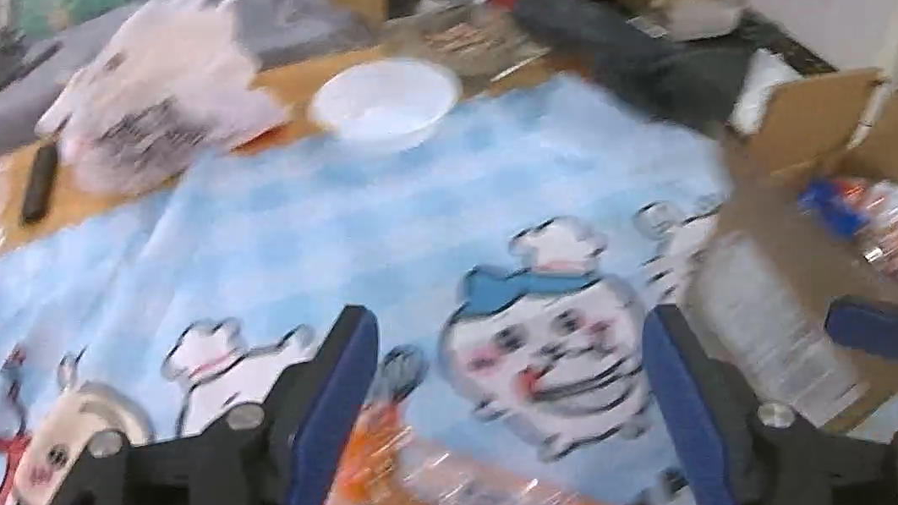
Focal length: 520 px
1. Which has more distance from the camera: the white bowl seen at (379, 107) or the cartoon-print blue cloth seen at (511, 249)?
The white bowl, I'd say.
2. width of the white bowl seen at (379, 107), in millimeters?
Around 144 millimeters, I'd say.
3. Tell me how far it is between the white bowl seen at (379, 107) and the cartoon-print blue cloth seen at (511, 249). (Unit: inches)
I get 8.8 inches.
